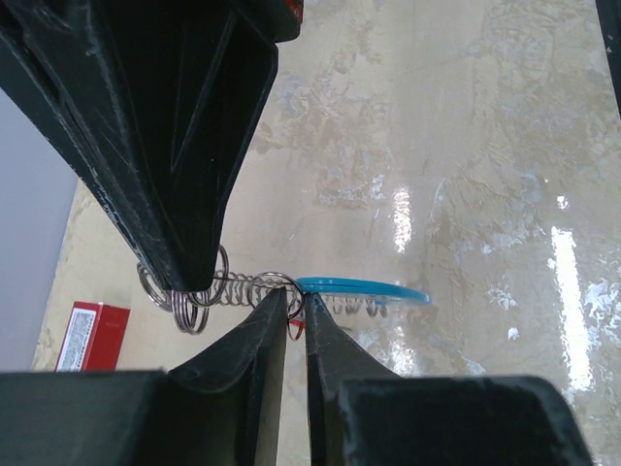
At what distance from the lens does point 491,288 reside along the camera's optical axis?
1.118 feet

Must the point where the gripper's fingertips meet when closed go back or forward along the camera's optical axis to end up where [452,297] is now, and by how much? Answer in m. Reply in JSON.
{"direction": "forward", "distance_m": 0.202}

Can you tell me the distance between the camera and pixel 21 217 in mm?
513

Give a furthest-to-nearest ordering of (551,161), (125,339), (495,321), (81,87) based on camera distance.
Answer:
1. (125,339)
2. (551,161)
3. (495,321)
4. (81,87)

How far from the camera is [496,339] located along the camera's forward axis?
1.075 ft

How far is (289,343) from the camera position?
39.2 centimetres

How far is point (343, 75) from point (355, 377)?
45.8 centimetres

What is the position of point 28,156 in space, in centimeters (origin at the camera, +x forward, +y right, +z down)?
(52.6, -40.6, -11.2)

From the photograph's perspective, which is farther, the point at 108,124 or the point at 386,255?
the point at 386,255

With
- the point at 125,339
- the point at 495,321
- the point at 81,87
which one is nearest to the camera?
the point at 81,87

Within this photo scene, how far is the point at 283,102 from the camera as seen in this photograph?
0.489 m

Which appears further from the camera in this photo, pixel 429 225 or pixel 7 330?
pixel 7 330

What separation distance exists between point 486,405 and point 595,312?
35.3 cm

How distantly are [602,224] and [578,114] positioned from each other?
0.112m

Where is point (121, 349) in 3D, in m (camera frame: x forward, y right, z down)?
(0.465, -0.242, 0.140)

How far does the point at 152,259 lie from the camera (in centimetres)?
10.7

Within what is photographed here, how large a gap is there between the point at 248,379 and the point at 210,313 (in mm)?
385

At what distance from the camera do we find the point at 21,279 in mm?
508

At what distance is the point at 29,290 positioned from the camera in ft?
1.693

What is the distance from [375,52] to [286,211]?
224 millimetres

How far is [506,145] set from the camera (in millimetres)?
374

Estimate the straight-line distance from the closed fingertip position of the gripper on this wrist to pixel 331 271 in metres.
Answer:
0.252

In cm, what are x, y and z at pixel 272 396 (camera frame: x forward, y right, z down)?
(10.4, -1.2, 4.4)

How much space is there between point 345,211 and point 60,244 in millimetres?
443

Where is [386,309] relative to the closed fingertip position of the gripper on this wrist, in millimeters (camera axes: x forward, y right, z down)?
(219, 76, 47)

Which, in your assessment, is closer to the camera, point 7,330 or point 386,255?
point 386,255

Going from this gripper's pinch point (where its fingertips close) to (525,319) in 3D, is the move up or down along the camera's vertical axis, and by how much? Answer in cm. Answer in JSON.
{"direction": "down", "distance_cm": 4.8}
